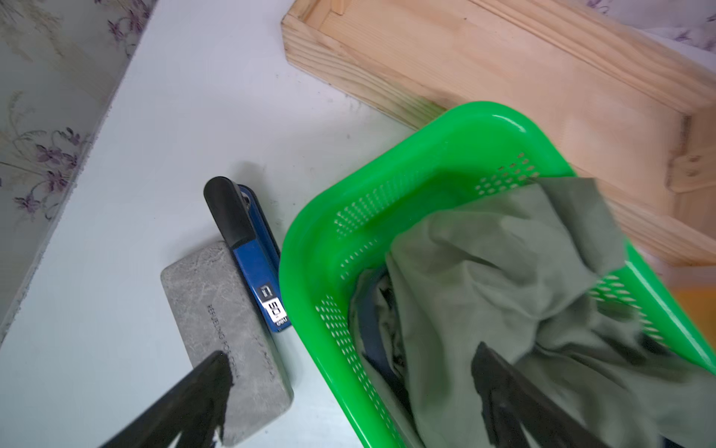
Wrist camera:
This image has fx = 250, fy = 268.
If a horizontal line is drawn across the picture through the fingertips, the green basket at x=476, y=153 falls above it.
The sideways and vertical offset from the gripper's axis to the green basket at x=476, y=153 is 129 millimetres right and 28 millimetres up.
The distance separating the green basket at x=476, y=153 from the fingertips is 244 millimetres.
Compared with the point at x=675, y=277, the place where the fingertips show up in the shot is lower.
